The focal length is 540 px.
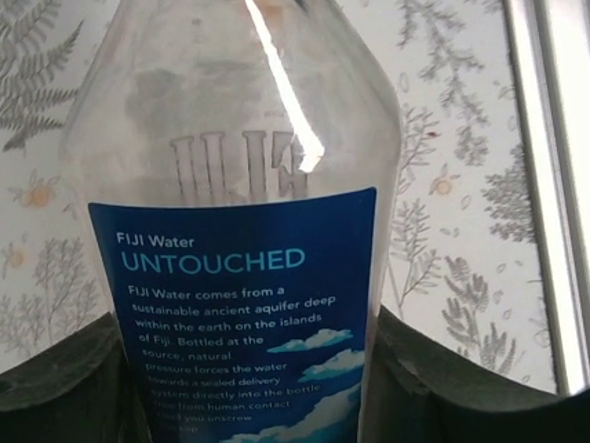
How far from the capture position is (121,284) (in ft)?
0.264

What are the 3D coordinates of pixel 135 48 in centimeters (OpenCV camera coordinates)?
(-2.3, -2.4, 7.5)

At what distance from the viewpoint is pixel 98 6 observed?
13.33 inches

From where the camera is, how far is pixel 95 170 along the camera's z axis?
0.247 ft

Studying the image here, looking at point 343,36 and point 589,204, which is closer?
point 343,36

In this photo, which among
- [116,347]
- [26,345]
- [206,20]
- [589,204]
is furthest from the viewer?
[26,345]

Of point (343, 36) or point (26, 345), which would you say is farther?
point (26, 345)

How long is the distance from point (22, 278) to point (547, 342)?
0.309 metres

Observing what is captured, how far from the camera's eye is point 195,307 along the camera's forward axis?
80 mm

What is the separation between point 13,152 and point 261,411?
31.0 cm

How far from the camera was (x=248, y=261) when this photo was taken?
7.6 cm

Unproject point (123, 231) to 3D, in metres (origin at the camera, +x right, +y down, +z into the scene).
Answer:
(-0.024, 0.001, 0.075)

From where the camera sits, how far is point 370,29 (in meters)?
0.321

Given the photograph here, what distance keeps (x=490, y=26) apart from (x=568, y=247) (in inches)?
5.14

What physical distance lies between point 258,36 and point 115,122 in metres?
0.023

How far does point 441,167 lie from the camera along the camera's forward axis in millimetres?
310

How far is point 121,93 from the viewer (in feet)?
0.245

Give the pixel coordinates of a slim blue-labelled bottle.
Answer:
[243, 164]
